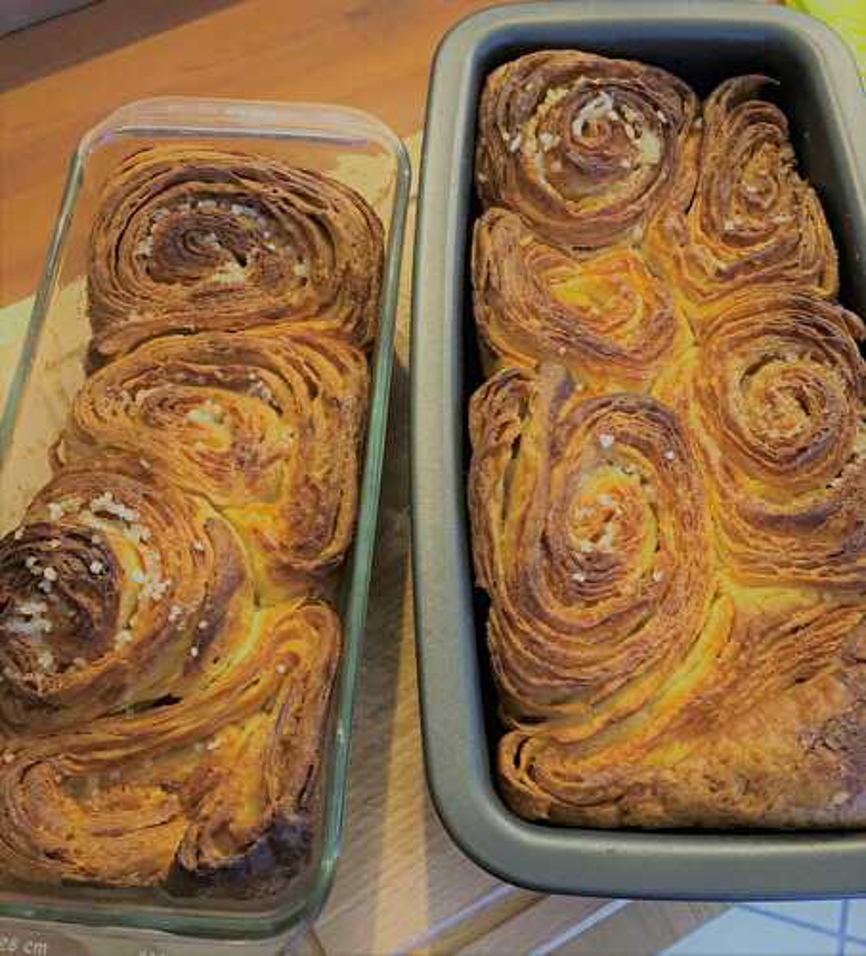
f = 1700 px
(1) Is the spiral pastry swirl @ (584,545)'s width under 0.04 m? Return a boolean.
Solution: False
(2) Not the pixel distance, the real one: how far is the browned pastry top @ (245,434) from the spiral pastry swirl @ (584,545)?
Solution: 0.117 m
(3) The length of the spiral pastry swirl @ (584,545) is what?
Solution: 0.105 m
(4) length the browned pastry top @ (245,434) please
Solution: 0.090 m
